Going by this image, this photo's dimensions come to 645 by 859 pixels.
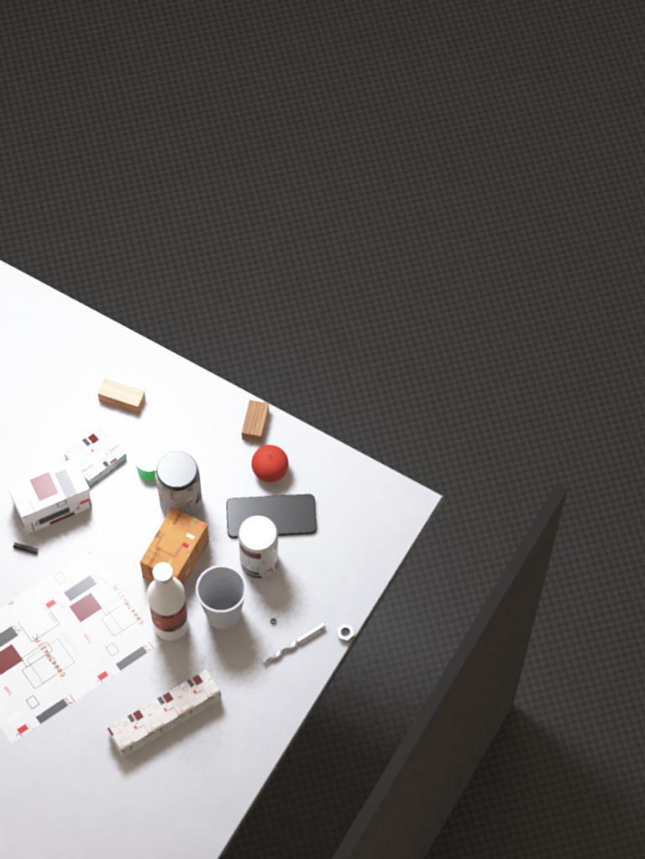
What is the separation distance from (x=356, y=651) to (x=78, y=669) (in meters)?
1.006

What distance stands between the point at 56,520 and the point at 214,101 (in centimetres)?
164.2

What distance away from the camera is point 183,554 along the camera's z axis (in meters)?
3.813

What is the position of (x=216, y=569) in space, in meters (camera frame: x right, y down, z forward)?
(-0.174, 0.229, 3.767)

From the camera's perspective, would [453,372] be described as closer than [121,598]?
No

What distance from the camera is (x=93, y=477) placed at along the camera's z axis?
392.7 cm

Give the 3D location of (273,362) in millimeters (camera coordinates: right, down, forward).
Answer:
(-106, -145, 4970)

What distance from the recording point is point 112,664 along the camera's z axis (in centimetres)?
380.4

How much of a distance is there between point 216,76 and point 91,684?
6.392 feet

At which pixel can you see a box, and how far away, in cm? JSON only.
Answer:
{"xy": [50, 496], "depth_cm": 385.1}

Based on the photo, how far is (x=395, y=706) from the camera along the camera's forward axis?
463.5 centimetres

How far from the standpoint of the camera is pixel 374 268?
507.3 cm

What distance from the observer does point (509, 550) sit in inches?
188.34

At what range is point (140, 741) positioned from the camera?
3.717 m

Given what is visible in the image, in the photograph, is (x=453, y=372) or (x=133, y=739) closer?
(x=133, y=739)

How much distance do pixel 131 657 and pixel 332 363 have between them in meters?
1.317

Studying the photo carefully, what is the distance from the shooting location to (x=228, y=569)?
376.5cm
